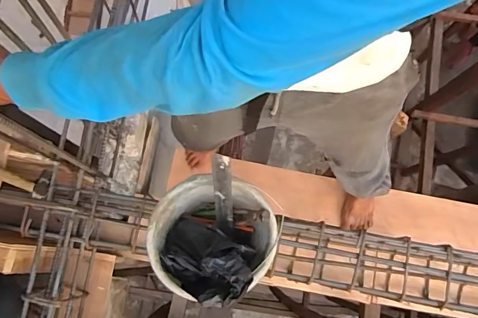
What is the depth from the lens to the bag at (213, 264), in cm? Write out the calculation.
Edges: (159, 256), (256, 256)
Physical span across the view ~ 19.1 cm
Span in the image = 256 - 159 = 97 px
Focal length ~ 400 px
Depth = focal length * physical span / span in the image = 400 * 19.1 / 97 = 78.8 cm
